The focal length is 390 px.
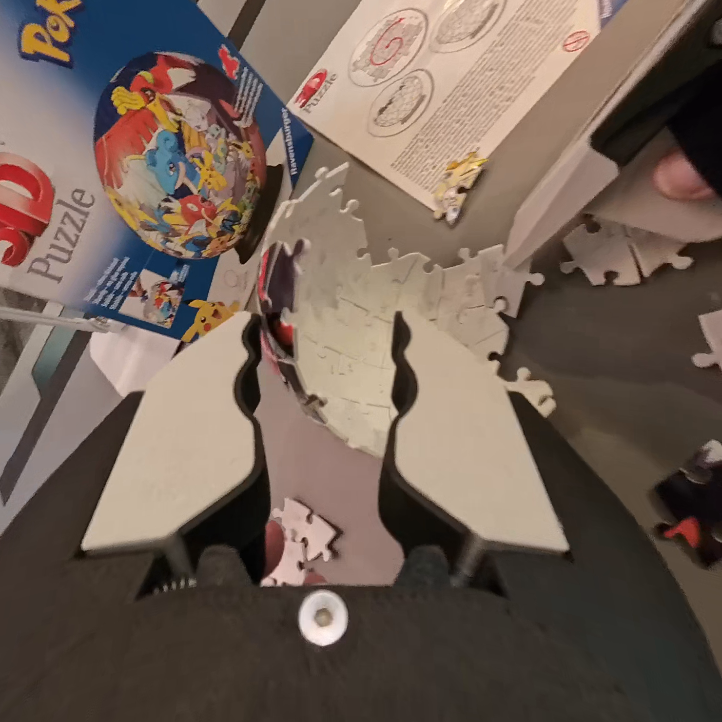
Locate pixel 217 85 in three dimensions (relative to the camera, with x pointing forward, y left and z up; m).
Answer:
(0.237, 0.093, 0.177)

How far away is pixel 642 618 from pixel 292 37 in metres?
0.47

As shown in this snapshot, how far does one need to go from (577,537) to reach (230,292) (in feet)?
0.90

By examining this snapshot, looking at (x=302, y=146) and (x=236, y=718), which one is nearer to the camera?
(x=236, y=718)

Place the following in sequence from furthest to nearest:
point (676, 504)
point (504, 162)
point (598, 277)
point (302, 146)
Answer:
1. point (302, 146)
2. point (504, 162)
3. point (598, 277)
4. point (676, 504)

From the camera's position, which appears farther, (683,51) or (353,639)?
(683,51)

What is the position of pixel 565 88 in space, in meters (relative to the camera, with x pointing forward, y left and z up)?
(0.216, -0.108, 0.146)

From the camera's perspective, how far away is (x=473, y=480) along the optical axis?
74 millimetres

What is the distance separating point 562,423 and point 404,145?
0.20 metres

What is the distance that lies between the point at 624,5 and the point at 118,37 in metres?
0.26

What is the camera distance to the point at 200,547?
0.209 ft

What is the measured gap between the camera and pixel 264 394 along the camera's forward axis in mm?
276

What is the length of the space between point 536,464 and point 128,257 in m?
0.24

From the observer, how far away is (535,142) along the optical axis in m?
0.22

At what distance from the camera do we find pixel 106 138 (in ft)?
0.65

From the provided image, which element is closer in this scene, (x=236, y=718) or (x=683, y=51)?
(x=236, y=718)

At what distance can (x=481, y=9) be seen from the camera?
250 millimetres

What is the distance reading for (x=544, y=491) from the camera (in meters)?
0.07

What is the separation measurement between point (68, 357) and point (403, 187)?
0.45 meters

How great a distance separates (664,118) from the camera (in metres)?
0.12

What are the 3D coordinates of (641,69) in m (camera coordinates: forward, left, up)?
(0.127, -0.085, 0.090)

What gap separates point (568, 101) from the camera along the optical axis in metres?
0.21

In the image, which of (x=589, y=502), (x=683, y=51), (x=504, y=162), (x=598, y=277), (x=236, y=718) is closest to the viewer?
(x=236, y=718)
